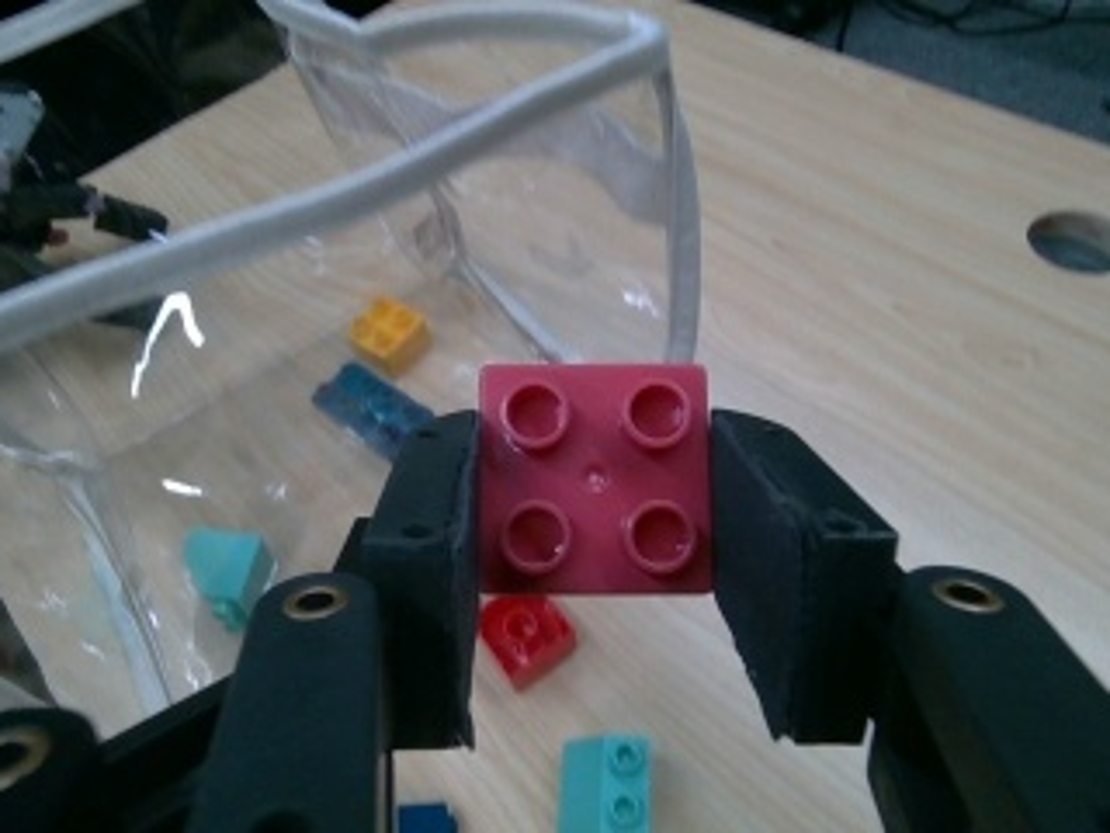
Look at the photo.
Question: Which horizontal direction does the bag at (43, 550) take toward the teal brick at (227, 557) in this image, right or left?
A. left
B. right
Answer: B

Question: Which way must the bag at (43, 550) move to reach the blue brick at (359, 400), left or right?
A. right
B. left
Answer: A

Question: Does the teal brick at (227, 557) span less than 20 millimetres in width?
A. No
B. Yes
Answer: A

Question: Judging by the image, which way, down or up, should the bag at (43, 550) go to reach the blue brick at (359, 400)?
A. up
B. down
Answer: A

